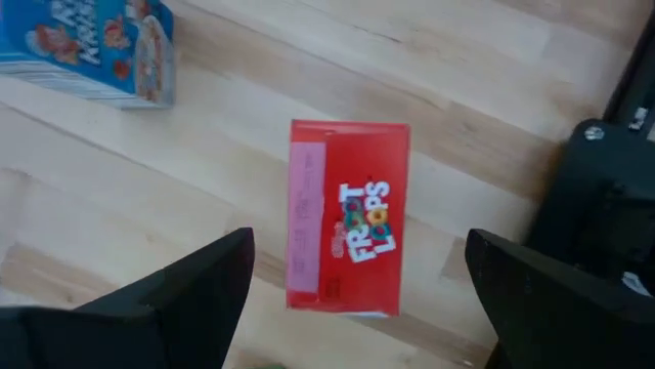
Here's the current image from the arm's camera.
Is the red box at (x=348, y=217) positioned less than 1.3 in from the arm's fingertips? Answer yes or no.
yes
